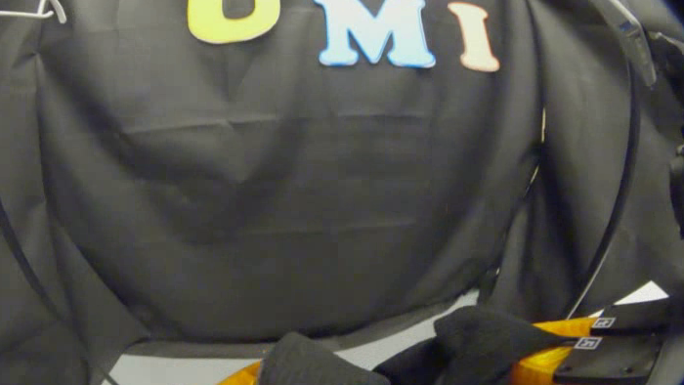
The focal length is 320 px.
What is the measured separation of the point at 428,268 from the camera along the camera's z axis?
0.841 metres

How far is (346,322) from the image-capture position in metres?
0.861

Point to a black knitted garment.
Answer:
(470, 351)

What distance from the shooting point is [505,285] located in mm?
827

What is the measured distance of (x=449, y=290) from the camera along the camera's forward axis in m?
0.842
